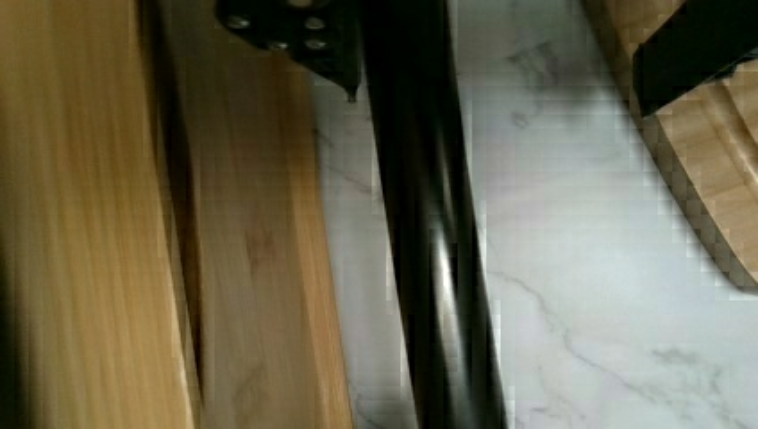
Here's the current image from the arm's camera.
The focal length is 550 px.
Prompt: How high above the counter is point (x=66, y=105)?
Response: About 13.1 cm

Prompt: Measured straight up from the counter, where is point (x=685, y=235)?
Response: About 0.0 cm

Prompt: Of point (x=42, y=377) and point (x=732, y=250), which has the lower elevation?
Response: Point (x=732, y=250)

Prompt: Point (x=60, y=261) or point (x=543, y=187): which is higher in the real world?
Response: Point (x=60, y=261)

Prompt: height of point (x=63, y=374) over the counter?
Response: About 13.2 cm

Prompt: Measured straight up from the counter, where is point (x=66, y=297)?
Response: About 13.2 cm

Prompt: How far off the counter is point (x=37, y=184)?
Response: About 13.1 cm

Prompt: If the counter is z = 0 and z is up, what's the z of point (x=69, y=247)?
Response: About 13.1 cm

